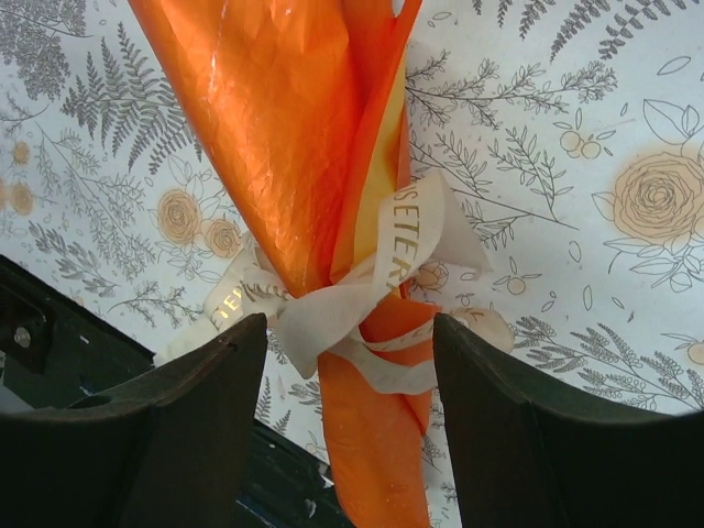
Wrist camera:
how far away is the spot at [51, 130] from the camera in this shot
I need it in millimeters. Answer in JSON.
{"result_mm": 342}
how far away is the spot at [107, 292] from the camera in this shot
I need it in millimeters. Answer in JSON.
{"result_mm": 350}
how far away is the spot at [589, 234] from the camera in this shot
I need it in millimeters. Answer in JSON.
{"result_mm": 214}
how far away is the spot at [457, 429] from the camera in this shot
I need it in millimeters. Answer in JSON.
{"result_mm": 116}
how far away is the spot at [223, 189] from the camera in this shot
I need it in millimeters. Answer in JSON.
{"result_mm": 291}
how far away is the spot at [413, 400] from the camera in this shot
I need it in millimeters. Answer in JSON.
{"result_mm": 218}
